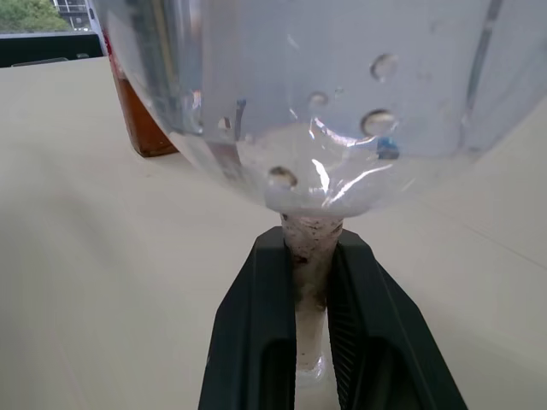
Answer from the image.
With pixel 80,254 set to zero depth, pixel 132,125 sits at 5.8 centimetres.
The estimated depth of pixel 360,395 from the camera is 6.7 centimetres.
The z-distance from the camera to pixel 227,298 is 6.9 centimetres.
The distance from the camera to pixel 338,219 is 7.1 centimetres.
Pixel 220,317 sits 6.6 centimetres from the camera.
The distance of pixel 132,125 from pixel 360,395 is about 23.5 centimetres.
